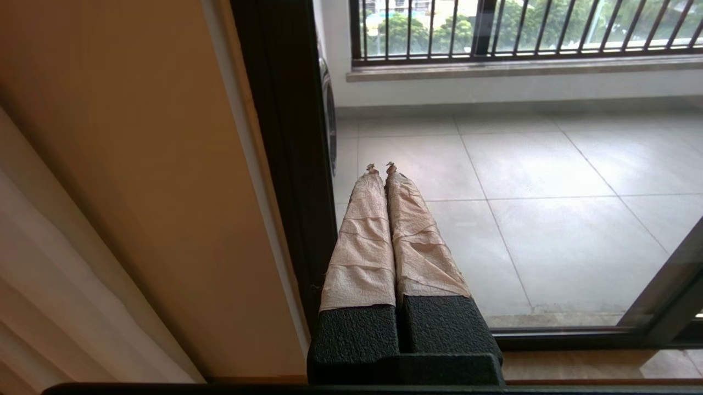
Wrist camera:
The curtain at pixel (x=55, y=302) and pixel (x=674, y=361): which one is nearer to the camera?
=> curtain at pixel (x=55, y=302)
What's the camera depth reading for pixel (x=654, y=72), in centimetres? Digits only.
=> 200.2
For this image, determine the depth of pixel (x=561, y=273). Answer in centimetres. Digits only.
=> 131.2
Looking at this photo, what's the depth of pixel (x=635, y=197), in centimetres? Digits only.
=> 158.2
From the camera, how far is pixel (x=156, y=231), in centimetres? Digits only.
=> 59.6
